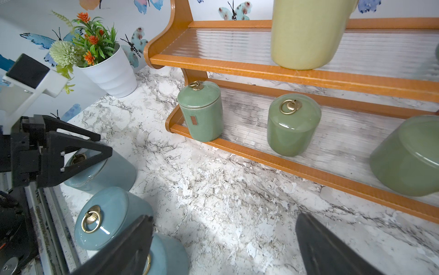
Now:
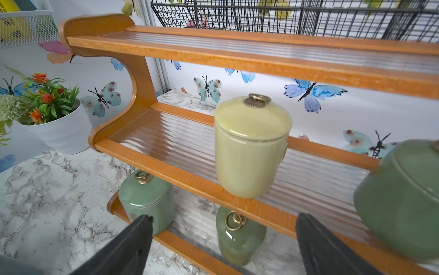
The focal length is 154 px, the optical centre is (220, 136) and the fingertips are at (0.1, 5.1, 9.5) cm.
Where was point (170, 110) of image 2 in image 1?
[209, 25]
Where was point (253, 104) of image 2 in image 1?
out of view
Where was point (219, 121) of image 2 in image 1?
out of view
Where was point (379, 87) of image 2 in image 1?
out of view
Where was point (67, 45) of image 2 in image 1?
out of view
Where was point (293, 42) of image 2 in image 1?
out of view
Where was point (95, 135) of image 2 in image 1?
[149, 50]
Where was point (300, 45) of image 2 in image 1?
out of view
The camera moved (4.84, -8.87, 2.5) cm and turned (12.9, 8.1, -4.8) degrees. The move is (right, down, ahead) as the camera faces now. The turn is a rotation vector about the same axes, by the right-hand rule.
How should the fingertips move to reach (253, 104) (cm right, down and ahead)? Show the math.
In image 1: out of view, so can't triangulate
Estimated depth ~ 15.0 cm
Right of the camera ~ 3.2 cm
Down from the camera ~ -2.9 cm
Offset = (right, down, depth) - fingertips = (3.2, -2.9, 15.0) - (0.1, 5.1, 9.5) = (3.1, -8.0, 5.5) cm
Is that point where the fingertips would close? no
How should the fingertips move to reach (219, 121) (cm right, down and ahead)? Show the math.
In image 1: out of view, so can't triangulate
Estimated depth ~ 14.4 cm
Right of the camera = (x - centre x) * depth / focal length = (219 - 220) * 14.4 / 154 = -0.1 cm
Down from the camera = (y - centre y) * depth / focal length = (121 - 136) * 14.4 / 154 = -1.4 cm
Offset = (right, down, depth) - fingertips = (-0.1, -1.4, 14.4) - (0.1, 5.1, 9.5) = (-0.2, -6.5, 4.9) cm
Is that point where the fingertips would close? no
